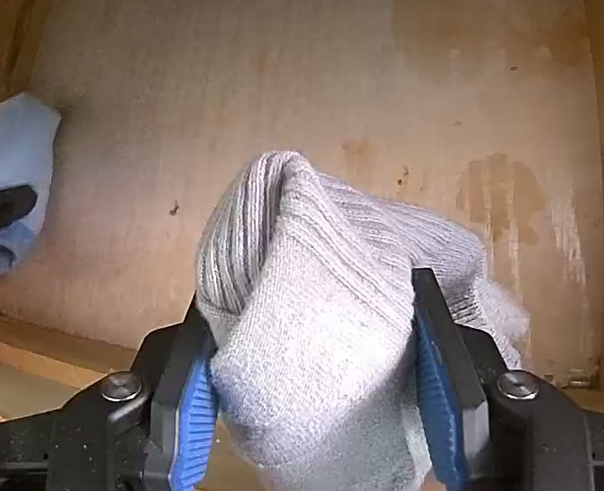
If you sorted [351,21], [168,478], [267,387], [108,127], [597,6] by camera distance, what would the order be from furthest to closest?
[108,127], [351,21], [597,6], [267,387], [168,478]

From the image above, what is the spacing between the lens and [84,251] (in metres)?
0.30

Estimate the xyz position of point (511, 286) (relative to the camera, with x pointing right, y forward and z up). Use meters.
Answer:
(0.091, 0.224, -0.020)

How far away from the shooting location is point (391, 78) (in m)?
0.25

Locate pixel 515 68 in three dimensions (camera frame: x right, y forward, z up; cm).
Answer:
(10.1, 23.1, 8.1)

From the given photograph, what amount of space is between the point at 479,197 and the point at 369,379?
6.15 inches

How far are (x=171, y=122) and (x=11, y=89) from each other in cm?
13.0

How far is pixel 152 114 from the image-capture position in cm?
29.1

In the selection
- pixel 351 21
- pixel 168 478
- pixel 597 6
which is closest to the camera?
pixel 168 478

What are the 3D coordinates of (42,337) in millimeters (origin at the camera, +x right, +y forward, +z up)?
(-137, 264, -54)

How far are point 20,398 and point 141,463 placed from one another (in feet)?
0.44

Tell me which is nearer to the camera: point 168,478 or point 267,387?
point 168,478

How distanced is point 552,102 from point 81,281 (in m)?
0.27

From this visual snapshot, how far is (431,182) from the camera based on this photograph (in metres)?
0.24

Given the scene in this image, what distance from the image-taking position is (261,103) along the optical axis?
271 mm

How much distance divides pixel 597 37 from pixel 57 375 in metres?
0.28

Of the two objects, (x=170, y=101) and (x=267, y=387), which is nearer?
(x=267, y=387)

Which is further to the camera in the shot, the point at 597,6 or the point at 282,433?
the point at 597,6

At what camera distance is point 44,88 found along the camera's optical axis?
12.66 inches

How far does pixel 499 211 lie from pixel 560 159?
37mm

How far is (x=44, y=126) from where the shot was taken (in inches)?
10.84

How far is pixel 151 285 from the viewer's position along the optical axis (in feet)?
0.92

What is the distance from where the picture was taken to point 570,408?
0.07 m
